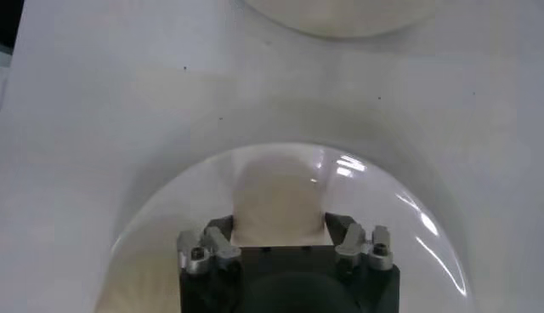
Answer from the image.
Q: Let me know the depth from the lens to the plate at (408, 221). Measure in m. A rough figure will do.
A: 0.24m
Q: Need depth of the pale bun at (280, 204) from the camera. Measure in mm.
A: 260mm
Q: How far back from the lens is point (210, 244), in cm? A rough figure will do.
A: 17cm
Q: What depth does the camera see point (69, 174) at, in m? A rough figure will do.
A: 0.25m
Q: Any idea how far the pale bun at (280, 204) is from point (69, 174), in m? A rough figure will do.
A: 0.19m
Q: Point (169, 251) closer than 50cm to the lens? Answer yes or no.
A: Yes
